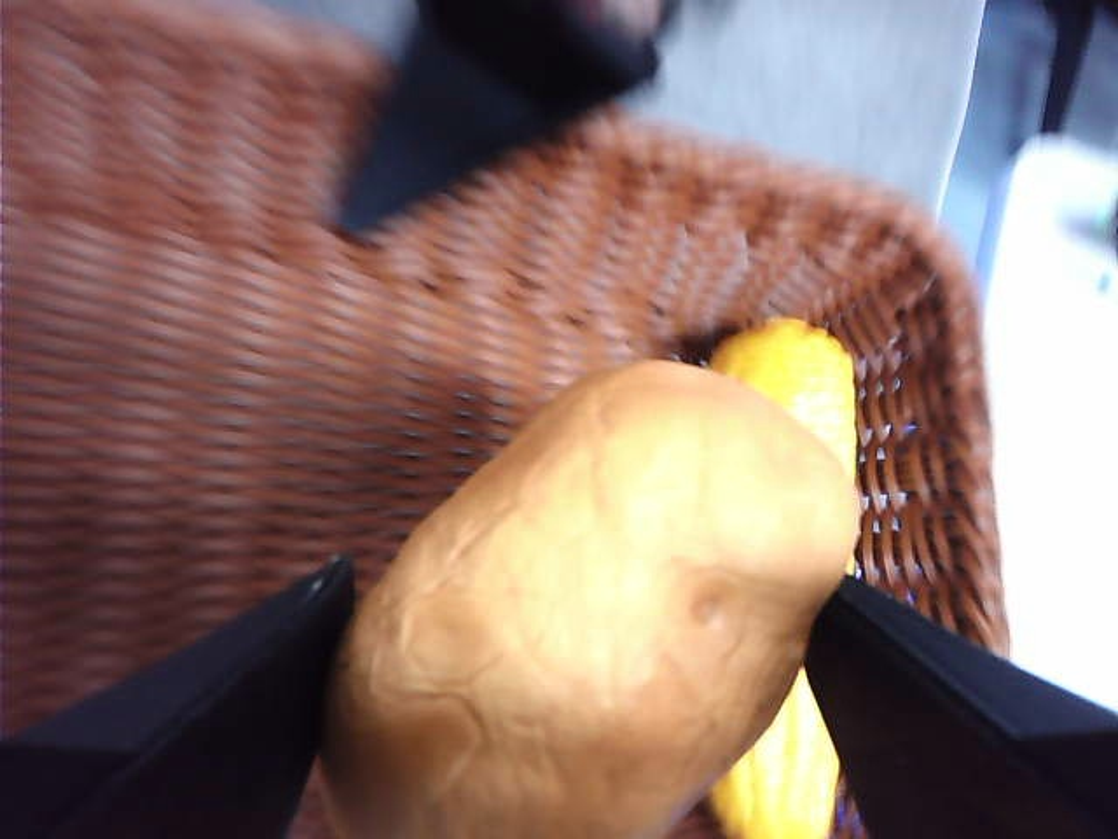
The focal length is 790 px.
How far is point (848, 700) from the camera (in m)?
0.12
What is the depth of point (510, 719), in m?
0.10
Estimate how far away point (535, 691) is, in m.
0.10
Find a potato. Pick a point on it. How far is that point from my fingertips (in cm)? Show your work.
Where the fingertips would meet: at (571, 581), depth: about 13.3 cm
Potato: at (603, 603), depth: about 9.8 cm
Ahead = object depth - fingertip depth = 9.8 - 13.3 = -3.5 cm
Right of the fingertips: about 0.4 cm
Down from the fingertips: about -0.4 cm
Distance = sqrt(ahead^2 + right^2 + down^2) = sqrt((-3.5)^2 + 0.4^2 + (-0.4)^2) = 3.5 cm
